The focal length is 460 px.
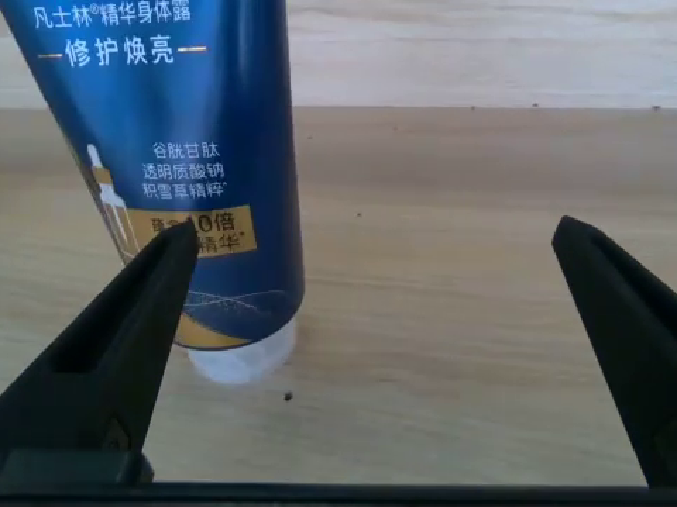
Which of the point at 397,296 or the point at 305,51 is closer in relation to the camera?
the point at 397,296

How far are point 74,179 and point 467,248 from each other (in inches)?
12.03

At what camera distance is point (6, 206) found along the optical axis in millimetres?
346

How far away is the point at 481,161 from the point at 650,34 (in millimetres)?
144

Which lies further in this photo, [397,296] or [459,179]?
[459,179]

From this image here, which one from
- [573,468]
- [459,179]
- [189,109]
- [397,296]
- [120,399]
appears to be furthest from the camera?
[459,179]

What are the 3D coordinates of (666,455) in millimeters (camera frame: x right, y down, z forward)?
(57, 35, 80)

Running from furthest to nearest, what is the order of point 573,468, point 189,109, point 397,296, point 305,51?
point 305,51, point 397,296, point 573,468, point 189,109

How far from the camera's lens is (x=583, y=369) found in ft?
0.610

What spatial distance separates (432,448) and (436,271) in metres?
0.096

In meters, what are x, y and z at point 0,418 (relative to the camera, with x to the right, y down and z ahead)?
(-0.049, 0.024, 0.068)

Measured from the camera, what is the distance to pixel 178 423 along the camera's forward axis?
0.187 m

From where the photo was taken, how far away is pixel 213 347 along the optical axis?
169 mm

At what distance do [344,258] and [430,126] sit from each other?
16.1 cm

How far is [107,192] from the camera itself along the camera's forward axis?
0.452 feet

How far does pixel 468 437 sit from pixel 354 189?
0.181 metres

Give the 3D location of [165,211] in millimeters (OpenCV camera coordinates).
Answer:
(-51, -12, 137)

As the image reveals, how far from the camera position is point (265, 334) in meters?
0.172

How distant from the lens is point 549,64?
33.6 centimetres

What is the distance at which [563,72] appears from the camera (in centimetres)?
33.8

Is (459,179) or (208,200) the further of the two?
(459,179)

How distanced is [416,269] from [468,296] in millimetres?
31

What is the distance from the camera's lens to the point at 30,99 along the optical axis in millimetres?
496
